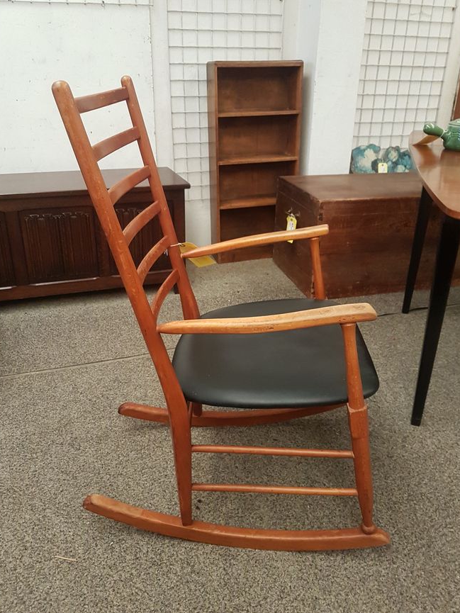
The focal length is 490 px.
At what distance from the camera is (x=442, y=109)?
3061 mm

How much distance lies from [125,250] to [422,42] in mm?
2755

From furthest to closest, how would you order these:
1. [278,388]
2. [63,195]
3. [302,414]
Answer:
1. [63,195]
2. [302,414]
3. [278,388]

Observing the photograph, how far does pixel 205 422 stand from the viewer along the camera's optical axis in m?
1.48

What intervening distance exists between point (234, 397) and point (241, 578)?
420 mm

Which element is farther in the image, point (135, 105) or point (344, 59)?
point (344, 59)

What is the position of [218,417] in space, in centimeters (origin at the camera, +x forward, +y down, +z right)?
(147, 33, -3)

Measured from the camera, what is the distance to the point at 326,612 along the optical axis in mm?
1011

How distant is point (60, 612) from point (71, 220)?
63.6 inches

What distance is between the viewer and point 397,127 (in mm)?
3030

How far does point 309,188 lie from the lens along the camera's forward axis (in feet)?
7.64

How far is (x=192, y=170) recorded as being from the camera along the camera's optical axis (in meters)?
2.80

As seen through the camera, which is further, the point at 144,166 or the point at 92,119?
the point at 92,119

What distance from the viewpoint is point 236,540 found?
1129 mm

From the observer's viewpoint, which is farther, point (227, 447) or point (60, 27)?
point (60, 27)

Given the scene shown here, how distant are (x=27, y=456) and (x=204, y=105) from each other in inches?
79.7

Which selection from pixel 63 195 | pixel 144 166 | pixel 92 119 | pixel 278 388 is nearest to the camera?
pixel 278 388

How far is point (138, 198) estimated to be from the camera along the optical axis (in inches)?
88.3

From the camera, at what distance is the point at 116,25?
2.39 meters

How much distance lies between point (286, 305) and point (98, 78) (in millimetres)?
1817

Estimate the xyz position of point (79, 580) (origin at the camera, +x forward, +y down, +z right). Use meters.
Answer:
(1.08, 0.60, -0.33)

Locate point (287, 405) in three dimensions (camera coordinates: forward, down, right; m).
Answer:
(0.99, 0.20, 0.12)

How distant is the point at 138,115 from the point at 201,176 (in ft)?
5.53
